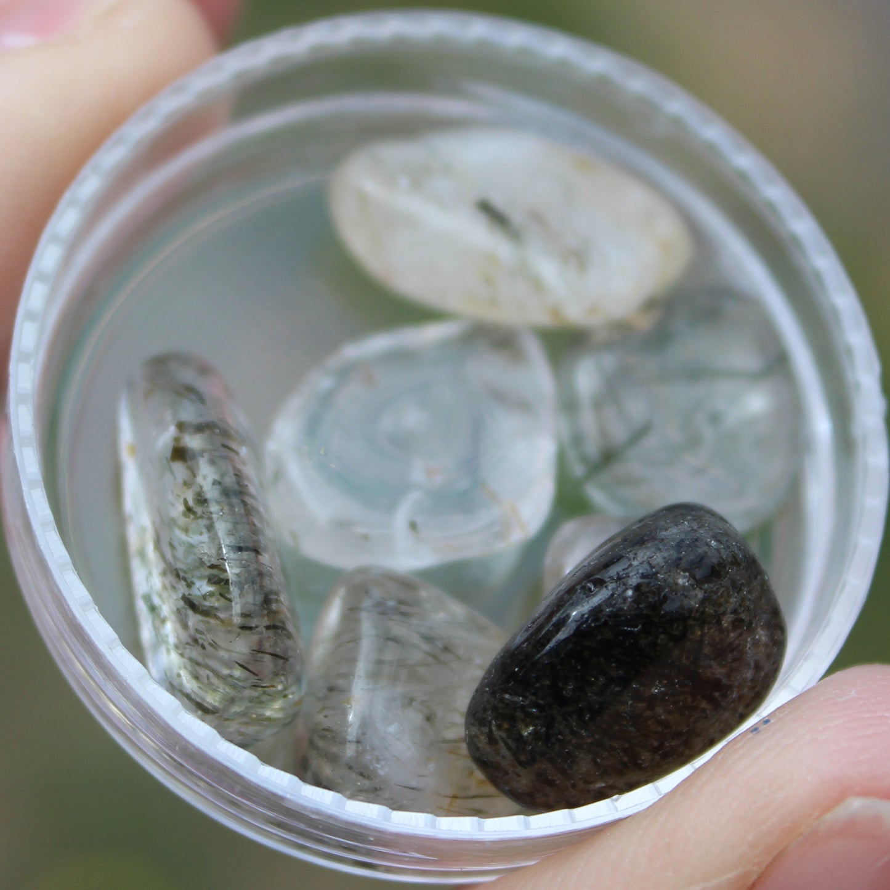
Quick check: width of the flat white quartz disc at (506, 226)? Use inches.

0.4 inches

distance from camera to the tumbled quartz stone at (205, 554)? Use inches.

2.4 inches

How wide is the dark brown tumbled stone at (629, 664), for grasping purposes? Use inches.

0.4 inches

Compute the real length of the tumbled quartz stone at (205, 554). Use inches.

0.7 inches

